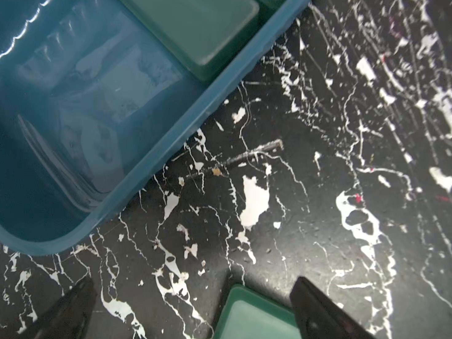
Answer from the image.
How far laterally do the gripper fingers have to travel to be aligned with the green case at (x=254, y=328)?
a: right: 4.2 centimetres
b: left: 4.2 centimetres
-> a
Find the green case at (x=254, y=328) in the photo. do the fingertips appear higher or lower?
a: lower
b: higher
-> b
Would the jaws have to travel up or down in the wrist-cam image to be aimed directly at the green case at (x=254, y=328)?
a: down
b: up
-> a
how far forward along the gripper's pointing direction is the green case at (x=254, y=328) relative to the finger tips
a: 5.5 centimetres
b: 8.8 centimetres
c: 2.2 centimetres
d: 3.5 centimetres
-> c
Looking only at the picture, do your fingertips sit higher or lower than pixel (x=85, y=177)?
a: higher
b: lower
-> b
